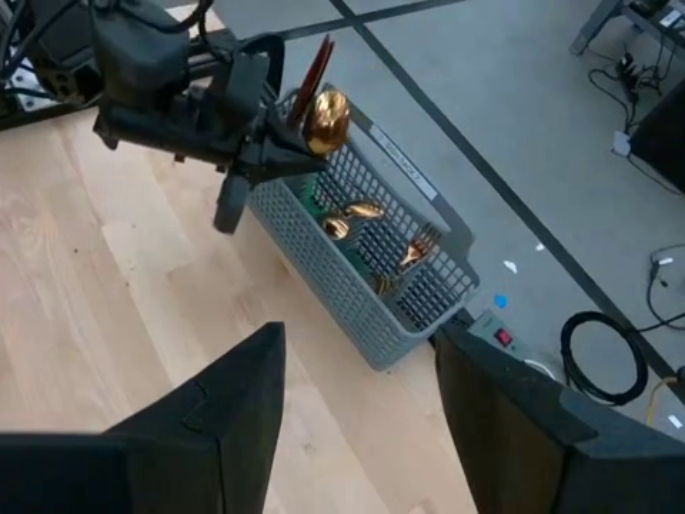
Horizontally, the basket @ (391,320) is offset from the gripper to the right.
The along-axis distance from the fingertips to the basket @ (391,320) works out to 31 cm.
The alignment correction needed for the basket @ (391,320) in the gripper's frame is 6 cm to the right and 16 cm down.
